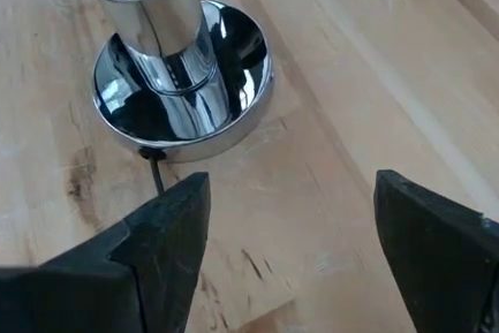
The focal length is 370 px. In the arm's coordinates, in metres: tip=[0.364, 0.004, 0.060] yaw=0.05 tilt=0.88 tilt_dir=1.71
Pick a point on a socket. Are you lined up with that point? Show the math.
Socket: at (179, 68)
Going straight down, the gripper lands at: (297, 244)
Gap right in the picture ≈ -0.050 m
Gap up in the picture ≈ 0.075 m
Picture right, in the arm's axes = (cos(yaw), sin(yaw)) = (cos(0.05), sin(0.05)) = (0.999, 0.050)
Picture up, in the arm's axes = (-sin(yaw), cos(yaw)) = (-0.050, 0.999)
Move = gap right × picture right + gap up × picture up = -0.050 × (0.999, 0.050) + 0.075 × (-0.050, 0.999) = (-0.054, 0.072) m
Target = tip + move = (0.364, 0.004) + (-0.054, 0.072) = (0.310, 0.076) m
Distance to move = √((-0.054)² + 0.072²) = 0.090 m
Lined up (within 0.02 m)? 0.090 ≥ 0.02, so no
